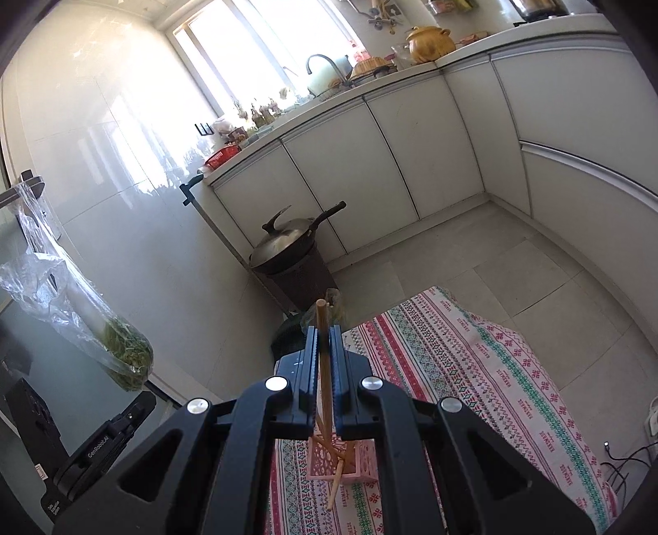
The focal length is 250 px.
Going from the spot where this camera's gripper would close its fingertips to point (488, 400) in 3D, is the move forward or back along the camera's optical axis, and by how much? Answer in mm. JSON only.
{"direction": "forward", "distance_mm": 172}

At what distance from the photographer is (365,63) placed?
936 mm

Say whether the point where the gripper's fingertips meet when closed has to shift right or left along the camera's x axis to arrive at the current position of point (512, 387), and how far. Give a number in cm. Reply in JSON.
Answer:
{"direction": "right", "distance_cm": 29.8}

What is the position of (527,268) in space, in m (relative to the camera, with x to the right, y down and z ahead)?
(0.745, -0.015, 0.714)

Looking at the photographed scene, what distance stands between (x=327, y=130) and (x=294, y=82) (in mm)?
741

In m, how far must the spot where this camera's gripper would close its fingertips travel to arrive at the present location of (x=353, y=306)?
0.98

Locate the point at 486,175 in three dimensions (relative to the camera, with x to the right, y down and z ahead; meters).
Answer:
(0.789, -0.470, 0.991)

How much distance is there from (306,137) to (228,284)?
0.69m

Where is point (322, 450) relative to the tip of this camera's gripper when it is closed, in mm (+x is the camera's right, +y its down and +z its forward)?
(-4, 227, 180)

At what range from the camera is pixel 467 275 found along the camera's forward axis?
0.87m

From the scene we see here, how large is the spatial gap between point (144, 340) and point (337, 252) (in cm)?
106.4

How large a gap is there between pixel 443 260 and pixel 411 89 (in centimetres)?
77.5

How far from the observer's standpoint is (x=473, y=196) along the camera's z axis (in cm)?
110.6

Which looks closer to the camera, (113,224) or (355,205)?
(113,224)

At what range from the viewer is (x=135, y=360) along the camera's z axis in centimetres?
25.9

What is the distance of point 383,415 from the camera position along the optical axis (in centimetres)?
6.6

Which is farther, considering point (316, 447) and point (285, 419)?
point (316, 447)

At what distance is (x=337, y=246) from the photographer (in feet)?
4.14

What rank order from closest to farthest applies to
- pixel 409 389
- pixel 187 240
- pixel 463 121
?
pixel 409 389, pixel 187 240, pixel 463 121

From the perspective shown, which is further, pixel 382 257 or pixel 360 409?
pixel 382 257

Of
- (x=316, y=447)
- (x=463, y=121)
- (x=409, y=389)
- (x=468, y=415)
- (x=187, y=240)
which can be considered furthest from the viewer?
(x=463, y=121)

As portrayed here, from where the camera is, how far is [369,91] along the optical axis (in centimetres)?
86.3

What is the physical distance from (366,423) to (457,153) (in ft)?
4.14

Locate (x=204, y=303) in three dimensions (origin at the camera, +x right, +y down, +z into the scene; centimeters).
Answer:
(-40.7, 10.6, 78.7)

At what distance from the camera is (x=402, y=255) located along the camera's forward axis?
119.0cm

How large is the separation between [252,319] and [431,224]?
3.193 feet

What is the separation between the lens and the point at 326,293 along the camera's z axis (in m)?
1.06
